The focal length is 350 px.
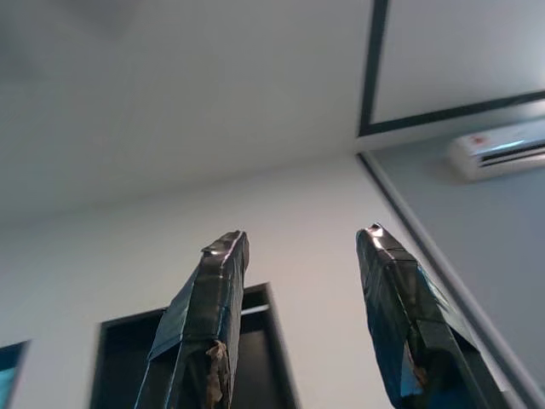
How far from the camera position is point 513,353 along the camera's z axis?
0.861m

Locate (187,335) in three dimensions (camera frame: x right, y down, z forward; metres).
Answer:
(-0.016, 0.026, 0.065)

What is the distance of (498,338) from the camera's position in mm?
871

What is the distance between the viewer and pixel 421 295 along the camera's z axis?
71 mm

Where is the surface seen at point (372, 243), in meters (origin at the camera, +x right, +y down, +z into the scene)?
(0.027, 0.012, 0.092)

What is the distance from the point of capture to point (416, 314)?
0.219 ft

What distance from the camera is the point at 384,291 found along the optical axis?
3.08 inches

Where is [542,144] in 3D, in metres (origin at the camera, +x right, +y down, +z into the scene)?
(0.990, -0.204, 1.260)

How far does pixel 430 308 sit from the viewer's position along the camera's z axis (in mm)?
68

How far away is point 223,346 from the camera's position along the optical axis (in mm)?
68

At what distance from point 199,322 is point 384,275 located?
4.2 centimetres

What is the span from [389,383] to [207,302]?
0.141 ft

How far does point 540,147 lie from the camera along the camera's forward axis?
4.117ft

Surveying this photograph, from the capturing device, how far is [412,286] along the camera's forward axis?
0.238ft
